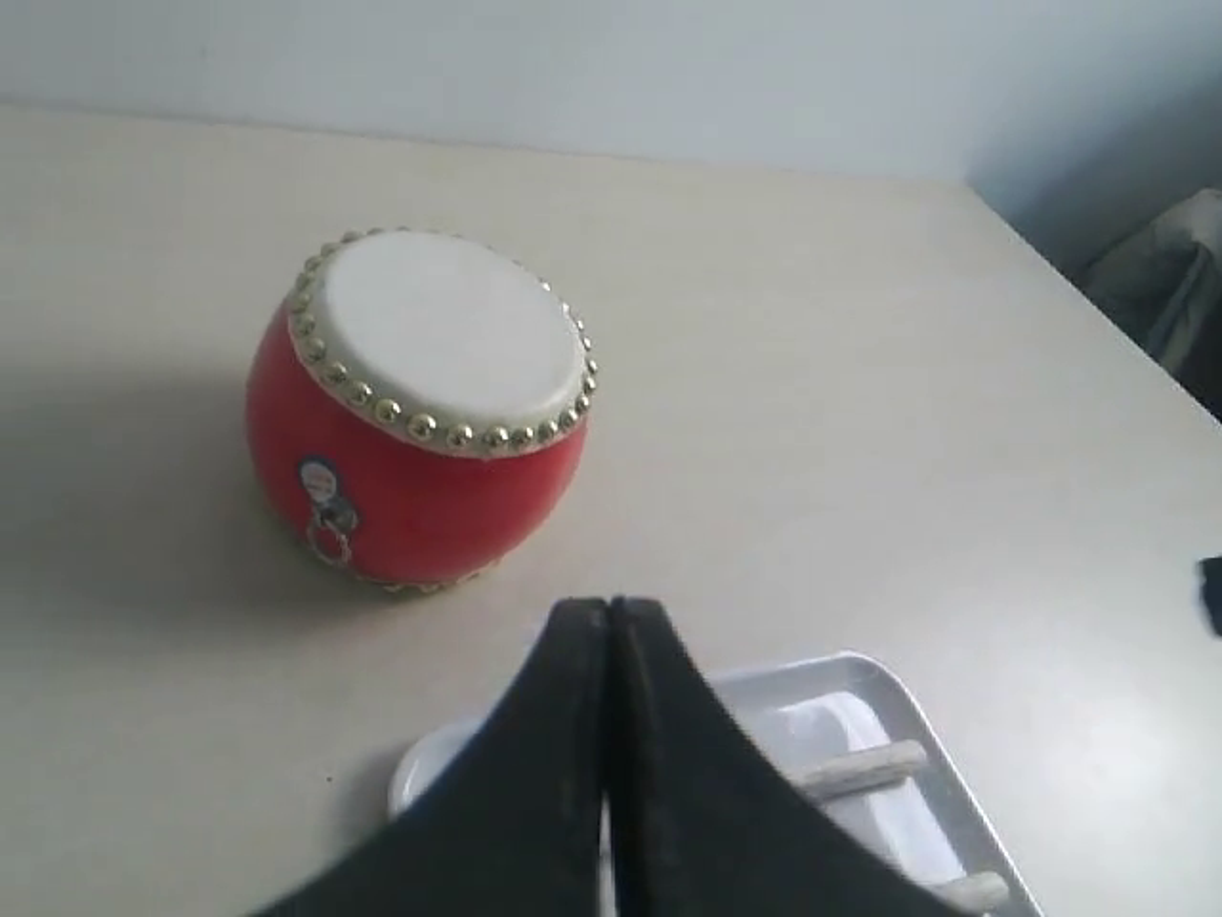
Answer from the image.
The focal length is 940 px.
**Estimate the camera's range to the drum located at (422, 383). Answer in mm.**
Depth: 334 mm.

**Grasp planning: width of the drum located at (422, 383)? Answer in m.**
Somewhere near 0.129 m.

